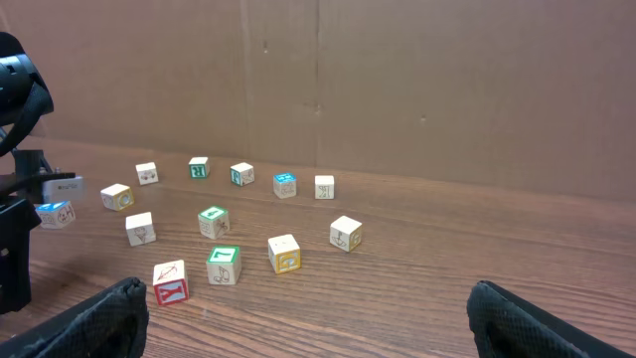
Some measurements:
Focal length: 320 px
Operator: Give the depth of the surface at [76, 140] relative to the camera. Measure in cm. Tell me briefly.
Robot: The z-distance from the camera to the surface at [76, 140] is 85.3 cm.
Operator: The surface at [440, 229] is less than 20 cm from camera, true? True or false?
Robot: false
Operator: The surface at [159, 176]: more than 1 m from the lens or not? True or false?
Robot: false
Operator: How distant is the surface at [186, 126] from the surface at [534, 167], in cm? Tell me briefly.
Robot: A string stretched from the surface at [534, 167] to the surface at [186, 126] would measure 68.7 cm.
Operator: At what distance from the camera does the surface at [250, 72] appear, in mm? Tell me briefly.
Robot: The depth of the surface at [250, 72] is 613 mm.
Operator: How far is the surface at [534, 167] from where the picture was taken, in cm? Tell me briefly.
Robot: Along the camera's viewing axis, the surface at [534, 167] is 54.6 cm out.
